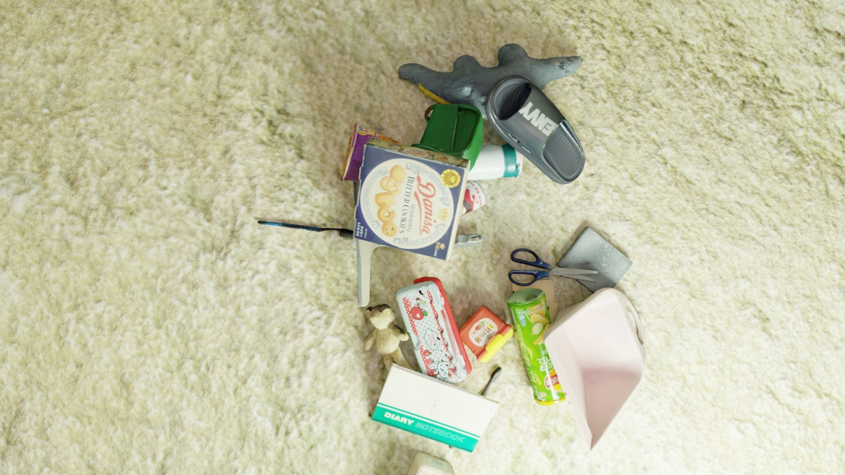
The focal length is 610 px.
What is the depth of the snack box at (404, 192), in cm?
105.8
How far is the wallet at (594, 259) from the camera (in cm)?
118.7
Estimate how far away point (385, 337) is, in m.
1.119
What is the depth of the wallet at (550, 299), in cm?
118.0
